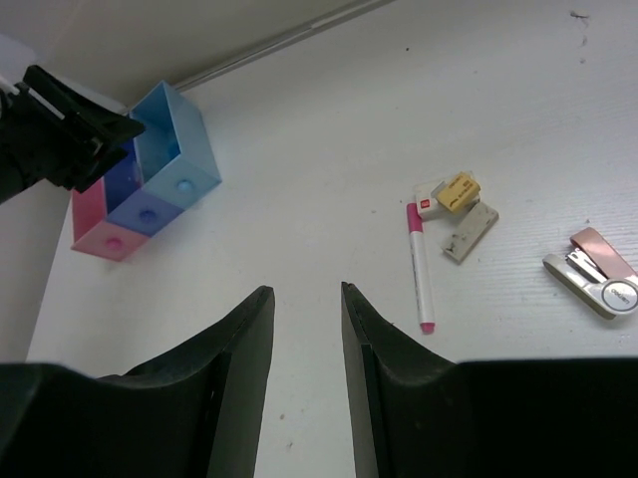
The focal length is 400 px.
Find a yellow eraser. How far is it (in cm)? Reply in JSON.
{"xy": [458, 190], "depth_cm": 34.2}
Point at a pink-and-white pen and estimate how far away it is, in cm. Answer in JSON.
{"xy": [419, 263], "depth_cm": 36.3}
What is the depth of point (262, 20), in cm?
58.1
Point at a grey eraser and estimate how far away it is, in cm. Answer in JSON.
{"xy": [471, 229], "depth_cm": 34.3}
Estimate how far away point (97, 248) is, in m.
0.564
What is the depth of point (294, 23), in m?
0.582
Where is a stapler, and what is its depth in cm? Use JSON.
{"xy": [598, 282], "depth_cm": 27.5}
